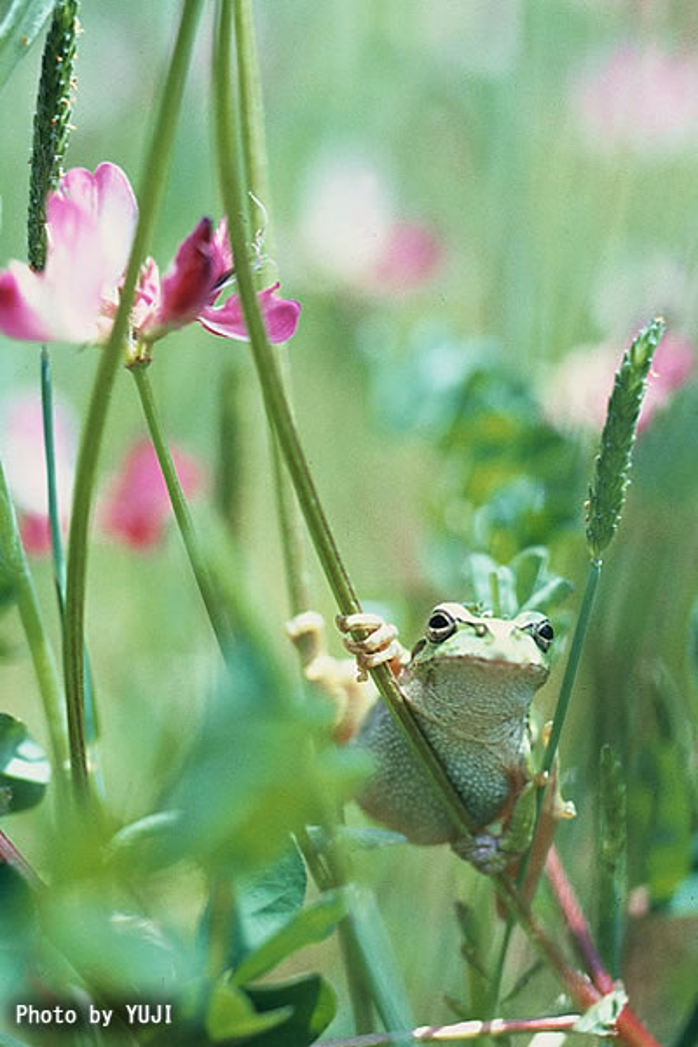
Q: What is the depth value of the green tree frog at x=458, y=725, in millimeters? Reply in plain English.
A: In camera coordinates, the green tree frog at x=458, y=725 has a depth of 230 millimeters.
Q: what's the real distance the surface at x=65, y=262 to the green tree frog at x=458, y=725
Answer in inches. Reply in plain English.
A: The direct distance between the surface at x=65, y=262 and the green tree frog at x=458, y=725 works out to 2.8 inches.
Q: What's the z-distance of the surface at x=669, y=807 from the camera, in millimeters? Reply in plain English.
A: Relative to the camera, the surface at x=669, y=807 sits at a depth of 262 millimeters.
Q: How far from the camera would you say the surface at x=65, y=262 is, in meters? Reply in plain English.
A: The surface at x=65, y=262 has a depth from the camera of 0.201 meters.
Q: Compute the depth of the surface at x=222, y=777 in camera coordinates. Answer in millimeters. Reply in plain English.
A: From the lens, the surface at x=222, y=777 is about 150 millimeters away.
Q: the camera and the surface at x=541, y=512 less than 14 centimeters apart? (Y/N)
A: N
